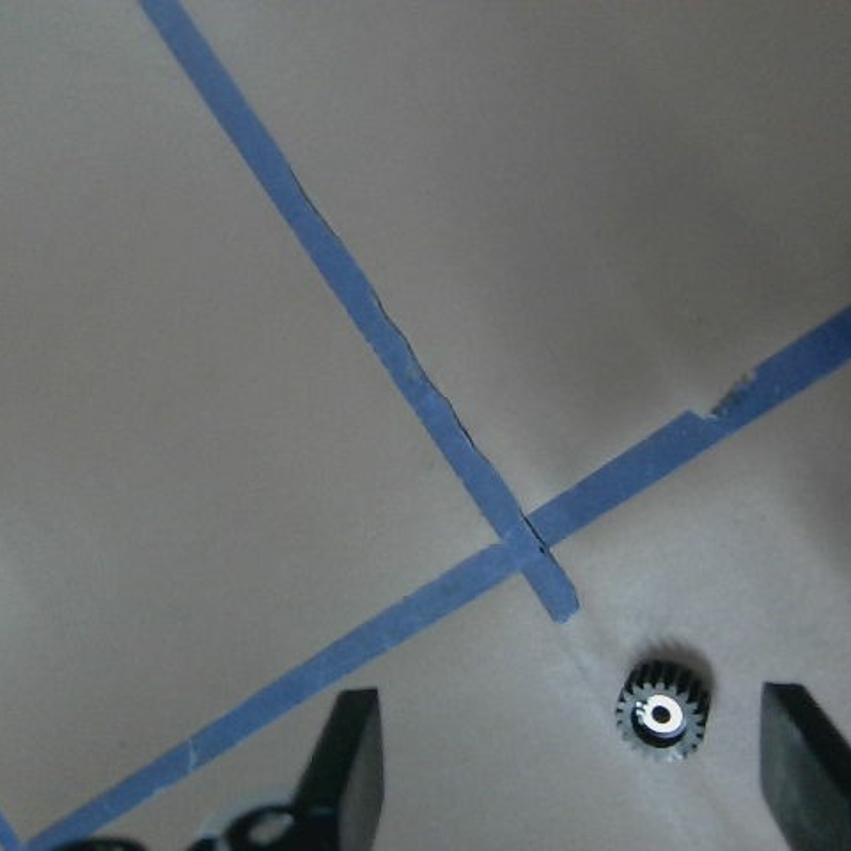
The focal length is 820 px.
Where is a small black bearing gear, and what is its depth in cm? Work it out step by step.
Location: (663, 701)
Edges: (623, 689), (704, 730)
Size in the image = √((704 − 623)² + (730 − 689)²) = 91 px
Actual size ≈ 2.1 cm
Depth = focal length × actual size ÷ size in the image = 820 × 2.1 ÷ 91 = 18.9 cm
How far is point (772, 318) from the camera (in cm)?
18.3
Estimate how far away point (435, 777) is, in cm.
23.5
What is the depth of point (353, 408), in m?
0.22
